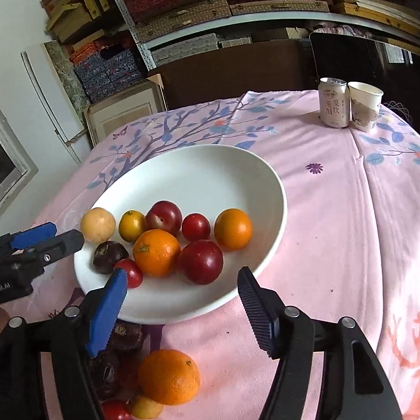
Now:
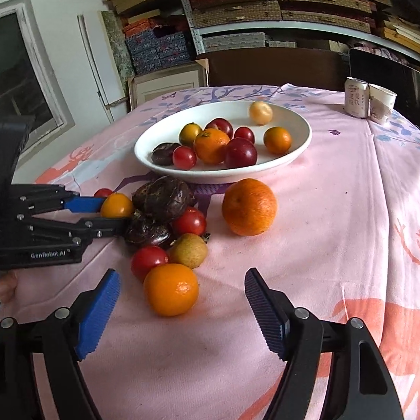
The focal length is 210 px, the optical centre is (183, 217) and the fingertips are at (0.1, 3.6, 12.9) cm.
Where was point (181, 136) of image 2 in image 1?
[122, 232]
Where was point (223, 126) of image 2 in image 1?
[167, 216]
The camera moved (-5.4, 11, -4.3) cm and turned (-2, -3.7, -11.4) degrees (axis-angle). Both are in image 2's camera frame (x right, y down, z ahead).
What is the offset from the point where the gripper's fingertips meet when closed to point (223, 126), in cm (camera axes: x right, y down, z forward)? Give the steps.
Same point in image 1: (167, 216)
Lens distortion: too large to triangulate
Estimated depth ≈ 25.7 cm
Right of the camera ≈ 5.3 cm
Down from the camera ≈ -12.1 cm
Offset = (right, down, depth) - fingertips = (5.3, -12.1, 25.7) - (0.1, 3.6, 12.9) = (5.2, -15.7, 12.8) cm
Between the fingers? no
